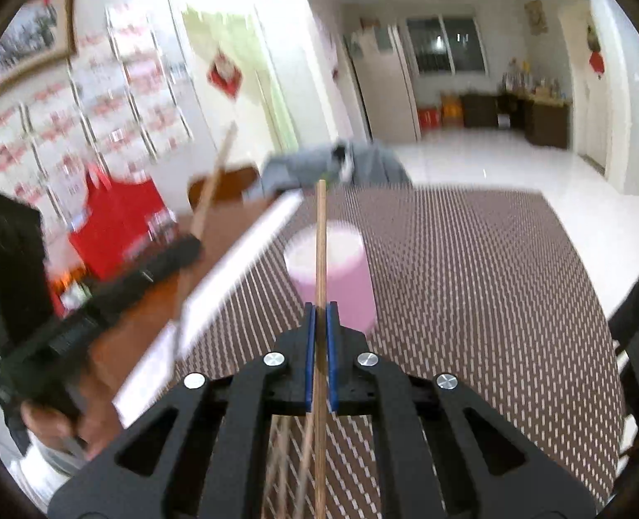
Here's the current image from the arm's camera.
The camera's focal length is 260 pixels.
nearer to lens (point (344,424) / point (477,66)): point (344,424)
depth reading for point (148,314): 0.41 meters
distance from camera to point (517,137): 2.60 meters
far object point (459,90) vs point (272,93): point (459,90)
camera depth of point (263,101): 1.86 meters
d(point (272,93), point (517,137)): 3.42 meters
